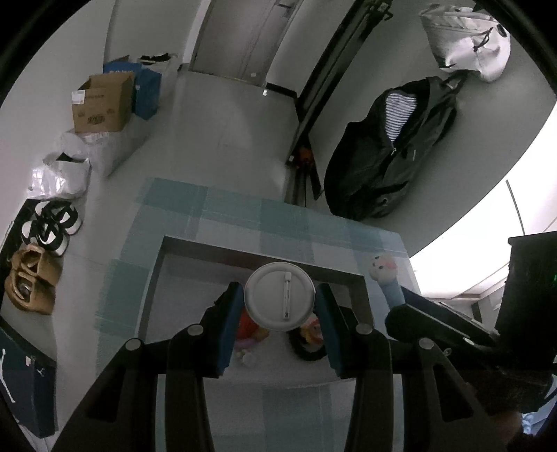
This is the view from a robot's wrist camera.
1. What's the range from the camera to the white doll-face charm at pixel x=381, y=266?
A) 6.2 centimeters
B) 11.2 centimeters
B
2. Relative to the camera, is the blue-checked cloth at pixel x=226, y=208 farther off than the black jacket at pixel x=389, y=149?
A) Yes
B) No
B
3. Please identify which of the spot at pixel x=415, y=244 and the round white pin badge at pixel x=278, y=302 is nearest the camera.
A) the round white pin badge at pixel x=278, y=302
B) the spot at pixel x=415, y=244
A
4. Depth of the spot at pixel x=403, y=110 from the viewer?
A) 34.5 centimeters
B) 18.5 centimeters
A
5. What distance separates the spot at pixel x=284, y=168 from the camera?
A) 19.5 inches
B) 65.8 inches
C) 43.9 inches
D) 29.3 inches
C
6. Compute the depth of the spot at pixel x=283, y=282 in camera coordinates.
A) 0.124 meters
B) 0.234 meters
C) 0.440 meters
A
